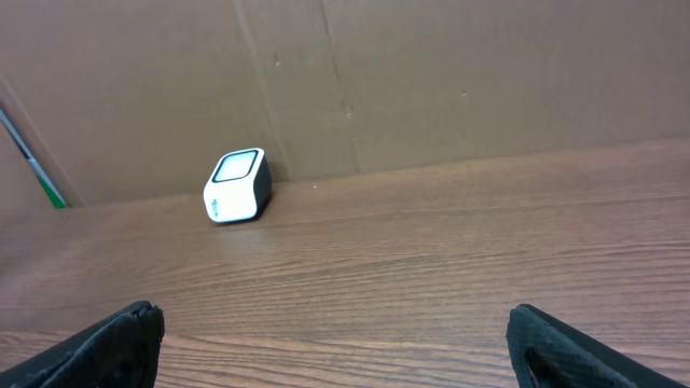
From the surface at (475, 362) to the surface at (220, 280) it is 318 mm.
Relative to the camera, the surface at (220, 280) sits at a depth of 452 mm.
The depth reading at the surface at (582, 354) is 70 mm.
